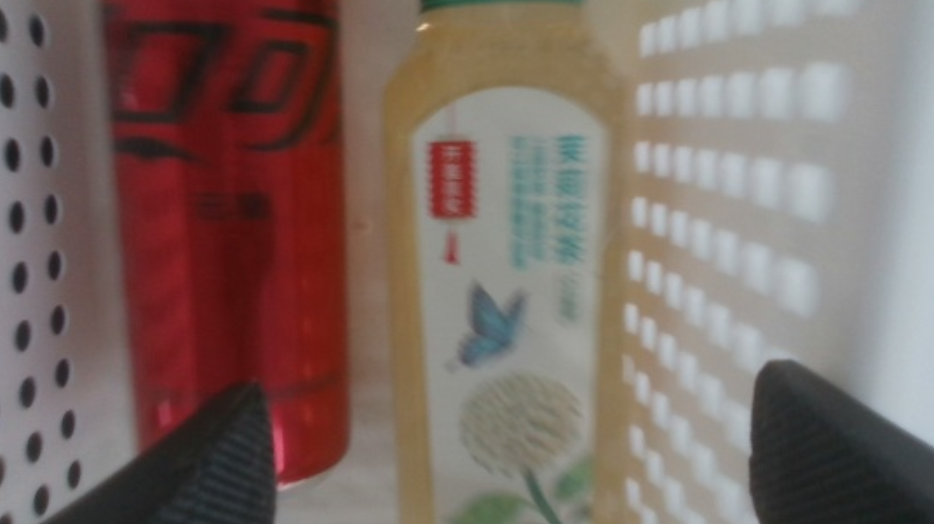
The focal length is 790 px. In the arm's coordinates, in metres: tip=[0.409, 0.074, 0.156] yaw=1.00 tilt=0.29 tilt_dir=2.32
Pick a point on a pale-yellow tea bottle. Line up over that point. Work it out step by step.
Pale-yellow tea bottle: at (502, 268)
Going straight down, the gripper lands at: (490, 334)
Error right in the picture ≈ 0.004 m
Error up in the picture ≈ 0.017 m
Picture right, in the arm's axes = (cos(yaw), sin(yaw)) = (cos(1.00), sin(1.00)) = (0.540, 0.841)
Picture up, in the arm's axes = (-sin(yaw), cos(yaw)) = (-0.841, 0.540)
Move = error right · picture right + error up · picture up = 0.004 · (0.540, 0.841) + 0.017 · (-0.841, 0.540) = (-0.012, 0.013) m
Goal = tip + move = (0.409, 0.074) + (-0.012, 0.013) = (0.397, 0.087) m
Distance to move = √((-0.012)² + 0.013²) = 0.018 m
Lined up to begin with (within 0.02 m)? 0.018 < 0.02, so yes
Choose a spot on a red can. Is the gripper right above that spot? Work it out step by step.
Red can: at (223, 180)
Going straight down, the gripper lands at: (490, 334)
Error right in the picture ≈ -0.059 m
Error up in the picture ≈ 0.040 m
Picture right, in the arm's axes = (cos(yaw), sin(yaw)) = (cos(1.00), sin(1.00)) = (0.540, 0.841)
Picture up, in the arm's axes = (-sin(yaw), cos(yaw)) = (-0.841, 0.540)
Move = error right · picture right + error up · picture up = -0.059 · (0.540, 0.841) + 0.040 · (-0.841, 0.540) = (-0.066, -0.028) m
Goal = tip + move = (0.409, 0.074) + (-0.066, -0.028) = (0.343, 0.046) m
Distance to move = √((-0.066)² + (-0.028)²) = 0.072 m
Lined up (within 0.02 m)? 0.072 ≥ 0.02, so no
